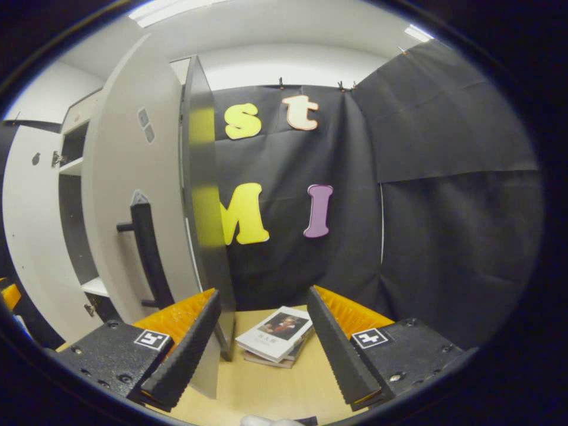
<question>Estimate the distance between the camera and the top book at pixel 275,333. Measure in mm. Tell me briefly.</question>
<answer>452 mm or so.</answer>
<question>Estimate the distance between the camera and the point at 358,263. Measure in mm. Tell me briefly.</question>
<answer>958 mm or so.</answer>
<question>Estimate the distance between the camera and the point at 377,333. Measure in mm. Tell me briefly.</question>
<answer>68 mm or so.</answer>
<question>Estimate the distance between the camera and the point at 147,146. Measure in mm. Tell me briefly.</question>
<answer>198 mm or so.</answer>
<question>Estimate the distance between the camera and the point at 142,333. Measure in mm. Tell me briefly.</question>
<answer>54 mm or so.</answer>
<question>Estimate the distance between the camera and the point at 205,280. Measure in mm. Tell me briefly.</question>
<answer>351 mm or so.</answer>
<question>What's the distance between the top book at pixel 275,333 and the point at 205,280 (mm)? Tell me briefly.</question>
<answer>Somewhere around 300 mm.</answer>
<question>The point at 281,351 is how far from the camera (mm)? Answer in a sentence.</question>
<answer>The depth is 359 mm.</answer>
